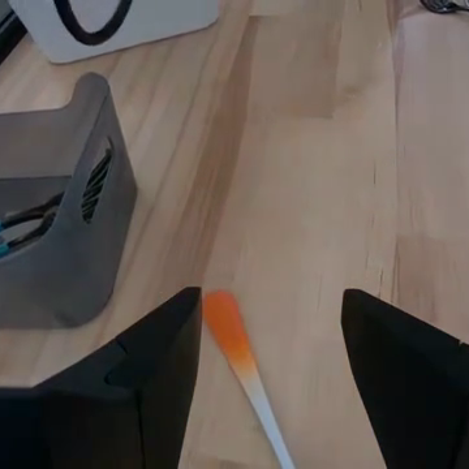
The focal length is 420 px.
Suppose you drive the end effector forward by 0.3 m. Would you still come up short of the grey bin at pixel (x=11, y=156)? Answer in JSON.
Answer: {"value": false}
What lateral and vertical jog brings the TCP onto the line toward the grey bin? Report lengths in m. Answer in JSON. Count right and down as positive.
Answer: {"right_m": -0.18, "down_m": -0.01}
